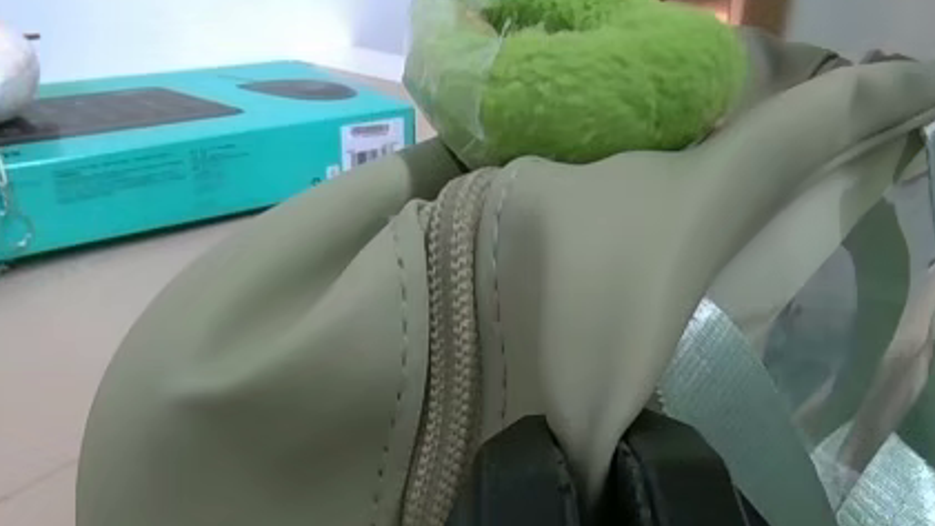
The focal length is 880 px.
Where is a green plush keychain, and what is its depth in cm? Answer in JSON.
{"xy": [543, 54], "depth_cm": 11.9}
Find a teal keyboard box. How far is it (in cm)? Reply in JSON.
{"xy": [109, 158], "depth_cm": 39.8}
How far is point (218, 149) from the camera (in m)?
0.43
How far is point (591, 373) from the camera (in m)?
0.09
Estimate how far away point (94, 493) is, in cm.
10.9
